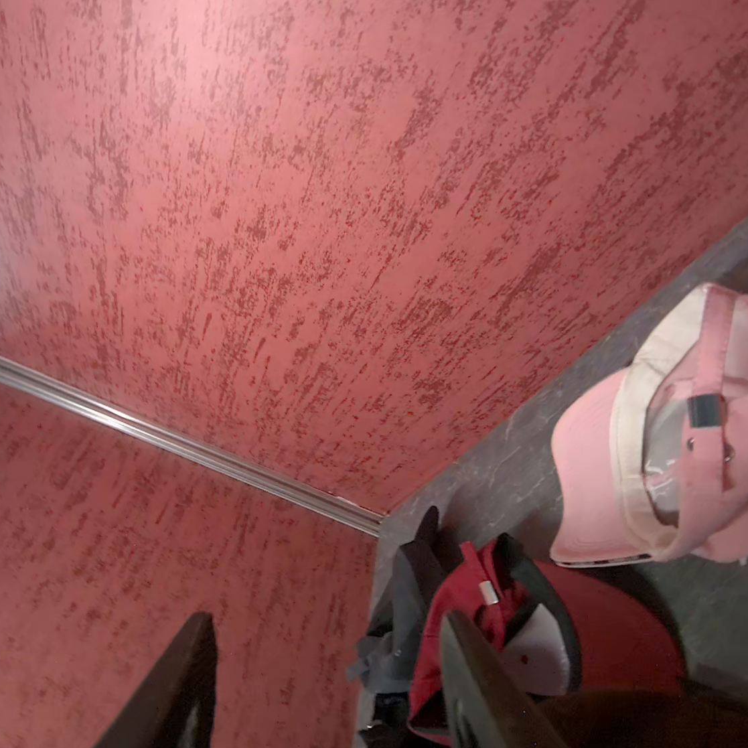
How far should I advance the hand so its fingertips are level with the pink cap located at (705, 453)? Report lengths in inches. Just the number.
7.1
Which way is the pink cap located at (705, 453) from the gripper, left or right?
right
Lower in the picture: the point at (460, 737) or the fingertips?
the point at (460, 737)
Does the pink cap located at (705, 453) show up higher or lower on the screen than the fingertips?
higher
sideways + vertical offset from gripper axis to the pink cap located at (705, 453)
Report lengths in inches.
9.6 right / 3.2 down
